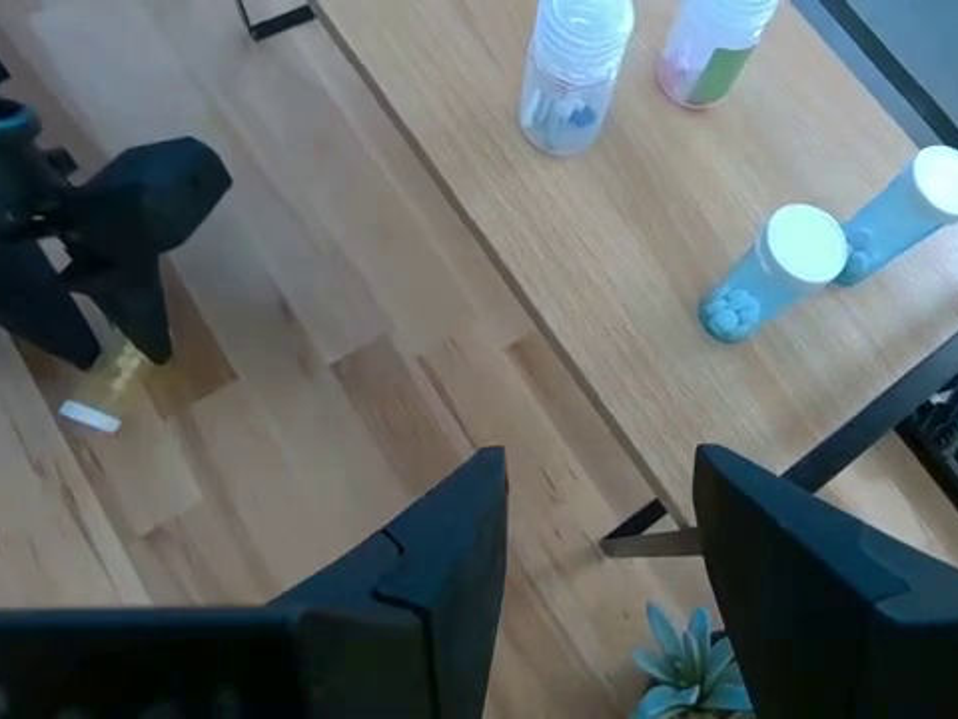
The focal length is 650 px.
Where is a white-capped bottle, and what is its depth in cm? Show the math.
Location: (583, 28)
Opposite edges: (527, 62), (613, 82)
Size in the image = √((613 − 527)² + (82 − 62)²) = 88 px
Actual size ≈ 3.1 cm
Depth = focal length × actual size / size in the image = 650 × 3.1 / 88 = 22.9 cm
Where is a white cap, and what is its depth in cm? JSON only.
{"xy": [947, 172], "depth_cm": 21.6}
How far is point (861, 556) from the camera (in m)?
0.067
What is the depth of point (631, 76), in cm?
27.8
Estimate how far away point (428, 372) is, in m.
0.376
